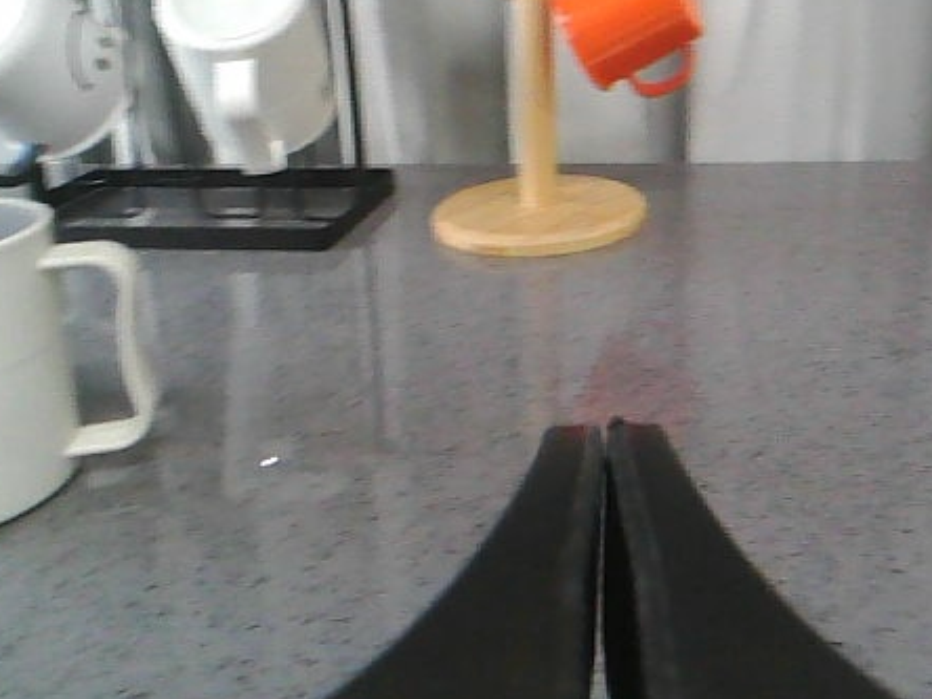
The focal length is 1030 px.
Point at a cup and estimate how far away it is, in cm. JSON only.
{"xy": [11, 437], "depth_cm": 34.6}
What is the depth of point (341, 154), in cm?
70.8
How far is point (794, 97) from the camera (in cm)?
73.7
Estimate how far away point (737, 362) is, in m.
0.448
